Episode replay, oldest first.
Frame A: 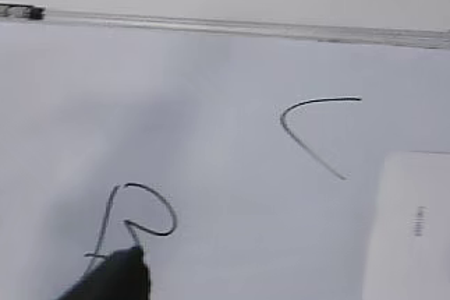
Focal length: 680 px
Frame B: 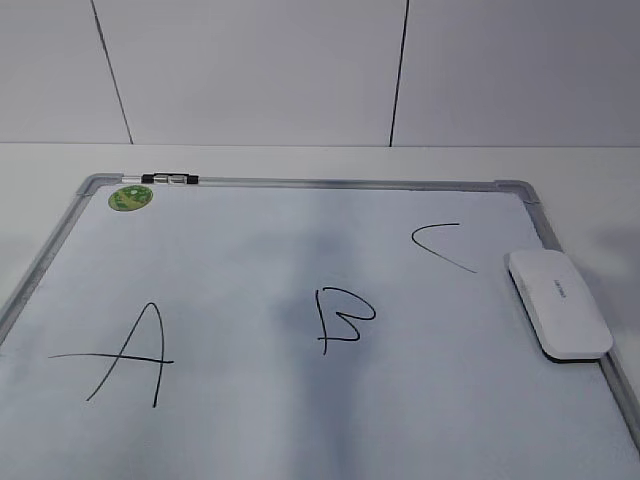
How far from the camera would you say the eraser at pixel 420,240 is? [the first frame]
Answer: approx. 431mm
